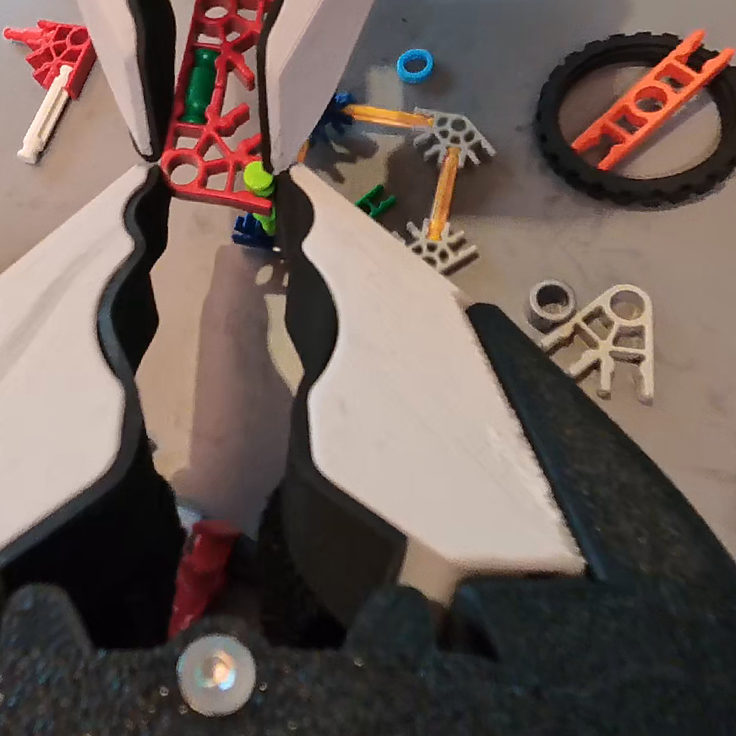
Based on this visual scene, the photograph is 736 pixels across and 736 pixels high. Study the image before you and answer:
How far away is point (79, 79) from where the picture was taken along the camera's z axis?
18.6 centimetres

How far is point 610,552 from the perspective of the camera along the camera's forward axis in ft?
0.242

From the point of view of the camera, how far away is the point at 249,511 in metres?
0.160

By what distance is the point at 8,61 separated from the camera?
0.636ft

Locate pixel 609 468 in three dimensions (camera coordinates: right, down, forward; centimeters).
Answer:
(2.4, 0.9, 8.1)

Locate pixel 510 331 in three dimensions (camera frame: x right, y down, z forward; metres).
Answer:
(0.018, -0.006, 0.096)

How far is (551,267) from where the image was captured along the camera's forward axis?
0.167 metres

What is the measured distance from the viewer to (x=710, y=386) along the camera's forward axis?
160 millimetres

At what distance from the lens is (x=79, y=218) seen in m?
0.103

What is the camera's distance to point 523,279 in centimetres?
16.7

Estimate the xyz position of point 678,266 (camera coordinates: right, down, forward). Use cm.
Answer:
(6.6, -2.5, 16.5)

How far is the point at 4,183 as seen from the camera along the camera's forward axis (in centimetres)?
18.5
